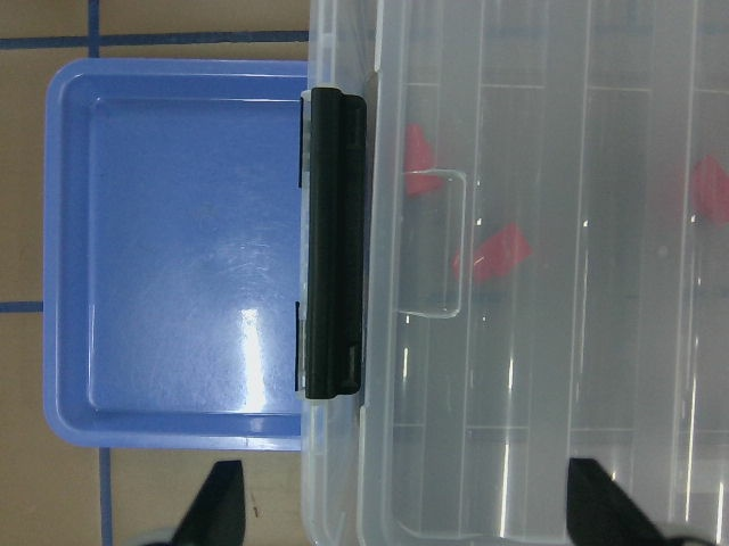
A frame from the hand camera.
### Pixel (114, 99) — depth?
around 46.6 cm

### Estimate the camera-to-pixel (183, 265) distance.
around 47.1 cm

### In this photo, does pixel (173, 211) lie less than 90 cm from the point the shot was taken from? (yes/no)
yes

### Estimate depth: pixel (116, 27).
around 47.0 cm

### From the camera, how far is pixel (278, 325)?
around 47.2 cm

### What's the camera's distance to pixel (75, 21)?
around 47.0 cm

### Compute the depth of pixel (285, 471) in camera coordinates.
around 47.6 cm

